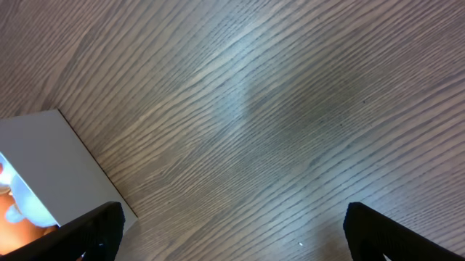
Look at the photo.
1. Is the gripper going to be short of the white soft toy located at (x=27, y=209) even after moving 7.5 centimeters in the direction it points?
Yes.
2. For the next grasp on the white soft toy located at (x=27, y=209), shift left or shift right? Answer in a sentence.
From the hand's current position, the white soft toy located at (x=27, y=209) is to the left.
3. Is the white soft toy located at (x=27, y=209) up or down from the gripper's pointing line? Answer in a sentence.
In the end effector's frame, the vertical direction toward the white soft toy located at (x=27, y=209) is down.
